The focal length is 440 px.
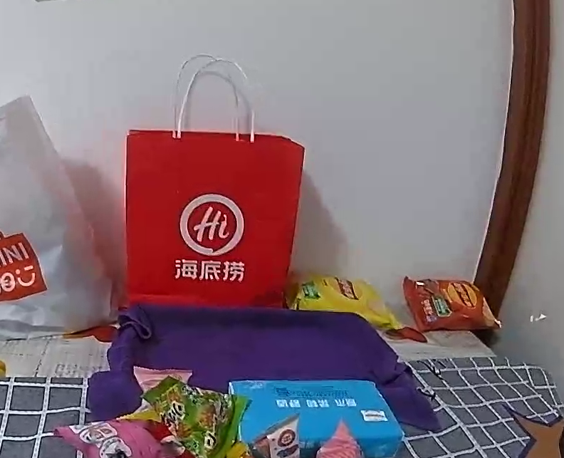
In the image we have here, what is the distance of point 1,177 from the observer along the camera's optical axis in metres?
0.423

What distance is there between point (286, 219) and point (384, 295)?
1.048 feet

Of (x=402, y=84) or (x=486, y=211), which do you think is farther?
(x=486, y=211)

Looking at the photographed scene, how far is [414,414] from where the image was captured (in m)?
0.456

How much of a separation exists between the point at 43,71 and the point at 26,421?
481 mm

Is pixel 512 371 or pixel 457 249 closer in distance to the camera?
pixel 512 371

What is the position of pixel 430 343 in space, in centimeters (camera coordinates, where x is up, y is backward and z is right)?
(-17.3, -67.7, 25.0)

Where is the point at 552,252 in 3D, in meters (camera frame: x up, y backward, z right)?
(-0.007, -0.710, 0.511)

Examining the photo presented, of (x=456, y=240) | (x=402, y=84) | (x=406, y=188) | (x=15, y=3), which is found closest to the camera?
(x=15, y=3)

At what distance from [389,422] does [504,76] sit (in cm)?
70.7

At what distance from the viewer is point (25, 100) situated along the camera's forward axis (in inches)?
17.63

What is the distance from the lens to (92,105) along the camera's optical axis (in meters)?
0.581

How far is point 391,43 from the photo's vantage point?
26.68 inches

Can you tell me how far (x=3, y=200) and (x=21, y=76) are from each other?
0.225 m

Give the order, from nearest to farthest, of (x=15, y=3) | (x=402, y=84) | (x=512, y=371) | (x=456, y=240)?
(x=15, y=3)
(x=512, y=371)
(x=402, y=84)
(x=456, y=240)

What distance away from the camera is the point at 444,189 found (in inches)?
31.02

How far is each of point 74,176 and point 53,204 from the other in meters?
0.137

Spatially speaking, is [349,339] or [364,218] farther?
[364,218]

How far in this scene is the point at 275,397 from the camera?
1.233ft

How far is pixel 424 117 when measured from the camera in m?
0.734

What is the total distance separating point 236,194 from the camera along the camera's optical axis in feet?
1.886

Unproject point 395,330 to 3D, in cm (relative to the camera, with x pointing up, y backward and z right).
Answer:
(-15.9, -70.4, 19.3)

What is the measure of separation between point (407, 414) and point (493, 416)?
0.143 meters
